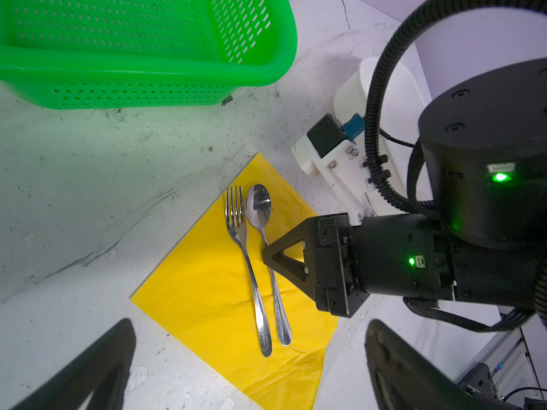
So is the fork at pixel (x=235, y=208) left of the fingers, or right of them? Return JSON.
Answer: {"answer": "left"}
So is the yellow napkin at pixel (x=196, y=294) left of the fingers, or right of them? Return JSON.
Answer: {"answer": "left"}
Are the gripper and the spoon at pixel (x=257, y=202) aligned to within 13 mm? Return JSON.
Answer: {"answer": false}
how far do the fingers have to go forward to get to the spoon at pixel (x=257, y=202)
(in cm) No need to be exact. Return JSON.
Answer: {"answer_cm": 17}
